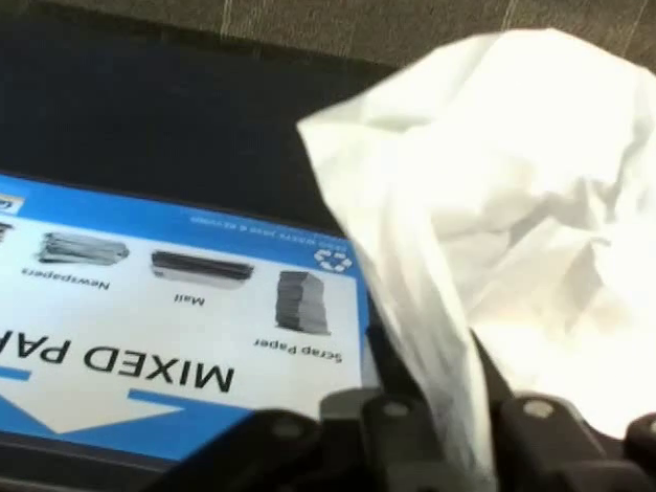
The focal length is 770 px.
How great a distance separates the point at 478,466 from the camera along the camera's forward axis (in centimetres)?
13.5

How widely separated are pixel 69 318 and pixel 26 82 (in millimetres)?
316

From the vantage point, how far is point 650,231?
0.160 meters

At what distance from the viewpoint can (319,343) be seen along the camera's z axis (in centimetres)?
40.2

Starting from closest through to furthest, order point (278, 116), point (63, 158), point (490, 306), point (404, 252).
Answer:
1. point (404, 252)
2. point (490, 306)
3. point (63, 158)
4. point (278, 116)

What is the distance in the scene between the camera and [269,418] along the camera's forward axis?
0.394ft

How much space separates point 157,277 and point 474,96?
0.303 m

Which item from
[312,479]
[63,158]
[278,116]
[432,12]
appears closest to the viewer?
[312,479]

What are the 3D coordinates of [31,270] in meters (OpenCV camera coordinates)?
(-0.159, 0.013, 0.403)

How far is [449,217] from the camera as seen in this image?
152mm

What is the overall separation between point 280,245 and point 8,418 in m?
0.208

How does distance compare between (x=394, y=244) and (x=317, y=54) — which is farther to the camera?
(x=317, y=54)

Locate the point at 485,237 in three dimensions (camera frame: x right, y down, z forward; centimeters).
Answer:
(3.1, -0.2, 15.5)

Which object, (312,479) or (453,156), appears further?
(453,156)

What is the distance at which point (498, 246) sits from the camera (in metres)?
0.156

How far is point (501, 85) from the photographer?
0.491ft

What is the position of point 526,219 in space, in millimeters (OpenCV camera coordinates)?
(39, -5, 155)

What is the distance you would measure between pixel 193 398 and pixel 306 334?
8.1 centimetres

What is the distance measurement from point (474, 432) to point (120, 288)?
302 millimetres

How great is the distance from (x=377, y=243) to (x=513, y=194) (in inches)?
1.23

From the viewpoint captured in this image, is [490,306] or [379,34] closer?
[490,306]

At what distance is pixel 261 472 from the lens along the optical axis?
0.107 metres

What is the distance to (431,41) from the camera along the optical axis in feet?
2.920
